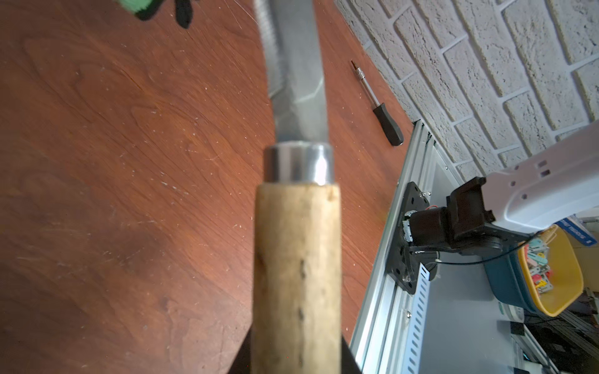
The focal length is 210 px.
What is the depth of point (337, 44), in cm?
40.7
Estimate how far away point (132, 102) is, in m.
0.188
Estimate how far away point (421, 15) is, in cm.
42.4
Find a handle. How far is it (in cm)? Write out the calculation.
Location: (390, 126)
Endpoints: (379, 105), (399, 144)
Size in pixels = sqrt((399 - 379)**2 + (144 - 105)**2) = 44 px
Actual size ~ 8.3 cm
Distance from the camera = focal length * actual size / size in pixels = 210 * 8.3 / 44 = 39.6 cm
